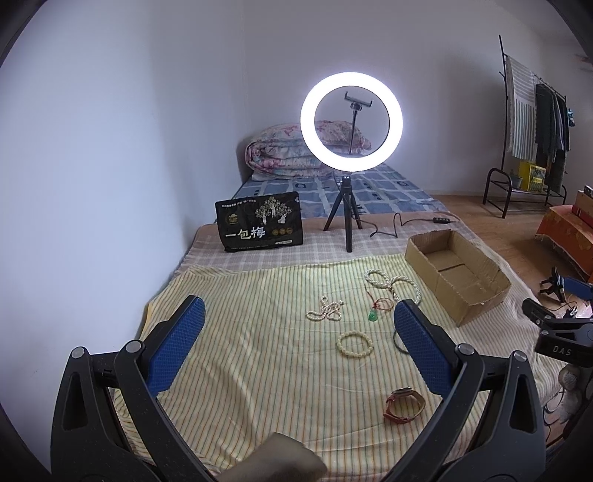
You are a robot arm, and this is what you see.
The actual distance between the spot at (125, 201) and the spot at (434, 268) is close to 26.3 in.
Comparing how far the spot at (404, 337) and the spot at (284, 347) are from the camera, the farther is the spot at (284, 347).
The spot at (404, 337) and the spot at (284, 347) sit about 12.3 in from each other.
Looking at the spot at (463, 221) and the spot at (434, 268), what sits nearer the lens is the spot at (434, 268).
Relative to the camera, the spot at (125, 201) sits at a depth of 15.1 in.
